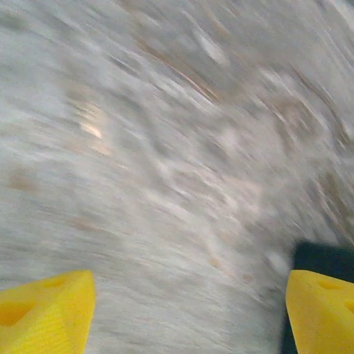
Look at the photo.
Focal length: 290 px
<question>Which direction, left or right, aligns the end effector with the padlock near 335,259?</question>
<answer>Right.</answer>
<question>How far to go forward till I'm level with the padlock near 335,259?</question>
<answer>9.8 cm ahead.</answer>
